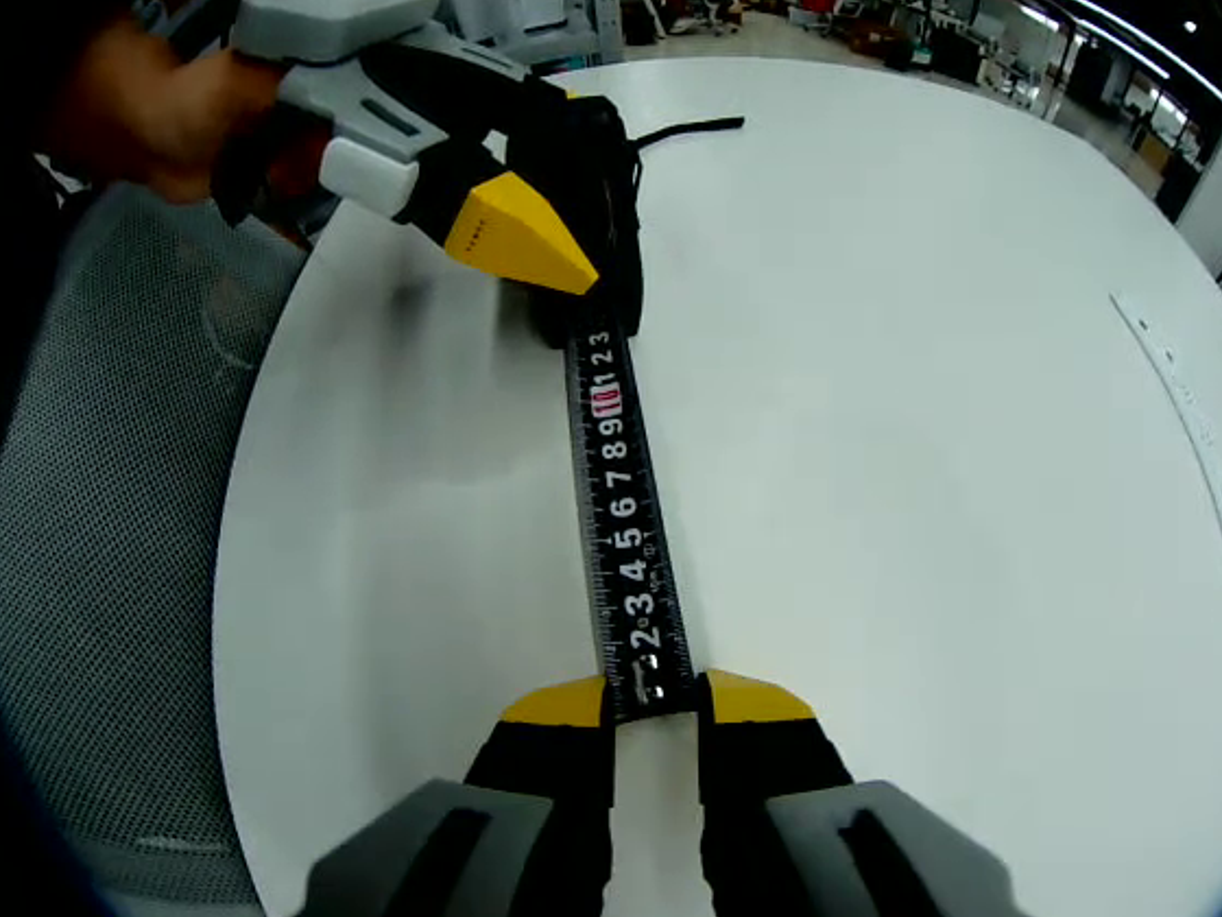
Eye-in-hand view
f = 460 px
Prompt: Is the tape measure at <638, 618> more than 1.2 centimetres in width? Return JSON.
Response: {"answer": true}

